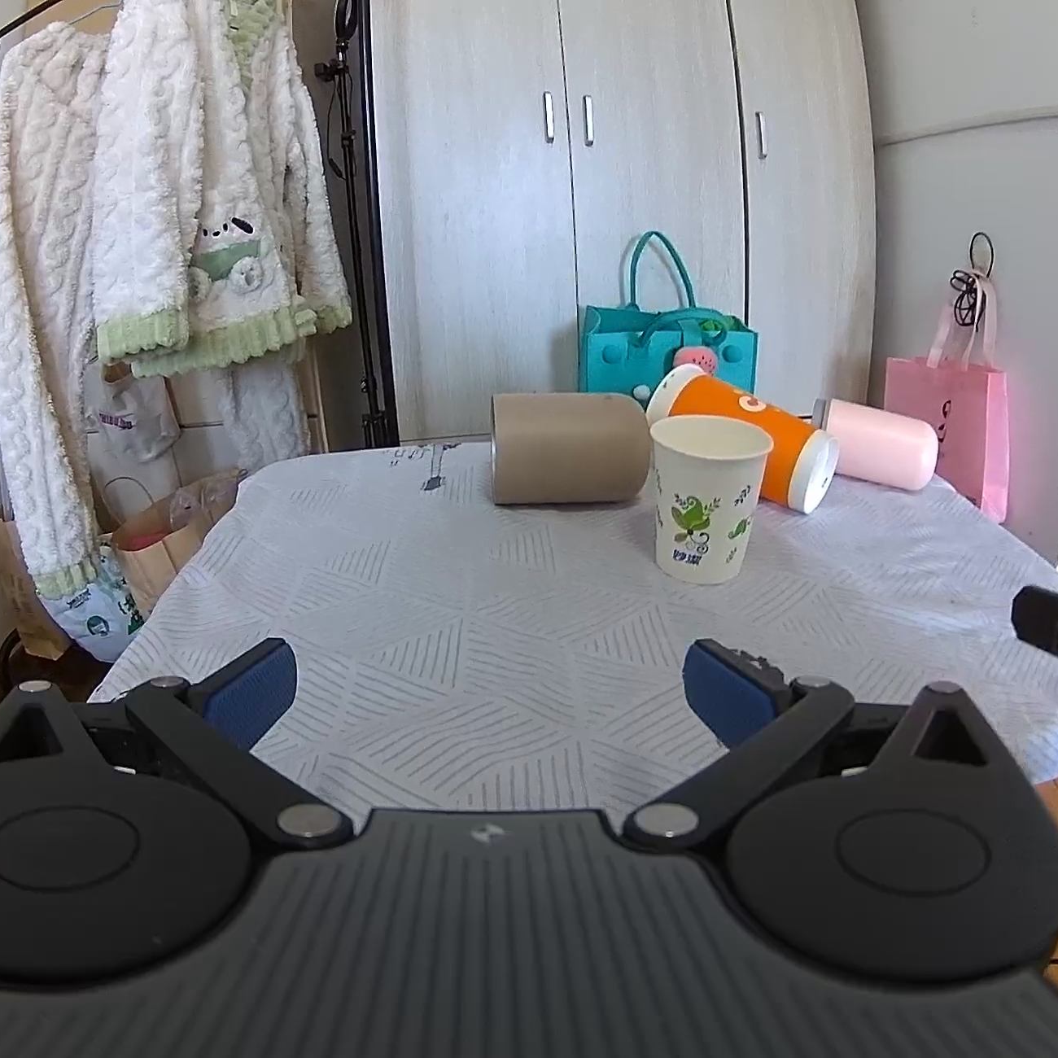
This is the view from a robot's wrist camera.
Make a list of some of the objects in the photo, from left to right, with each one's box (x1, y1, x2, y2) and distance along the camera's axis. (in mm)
- white tote bag: [95, 364, 181, 463], 1155 mm
- brown paper bag: [111, 470, 239, 618], 937 mm
- white wardrobe: [372, 0, 875, 441], 954 mm
- brown cylinder: [492, 393, 651, 505], 387 mm
- teal handbag: [579, 231, 759, 403], 916 mm
- orange paper cup: [647, 364, 839, 514], 370 mm
- white paper cup: [650, 415, 773, 584], 286 mm
- pink cylinder: [813, 399, 938, 492], 417 mm
- pink gift bag: [884, 271, 1009, 522], 780 mm

